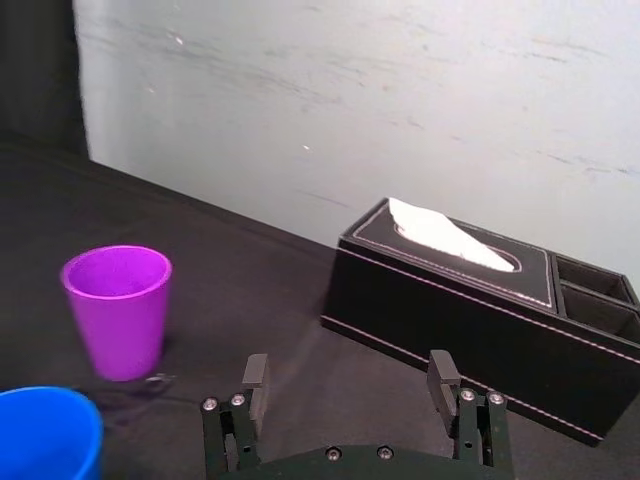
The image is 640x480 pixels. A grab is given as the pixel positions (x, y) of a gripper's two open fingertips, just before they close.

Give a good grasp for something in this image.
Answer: [[49, 314], [186, 296]]

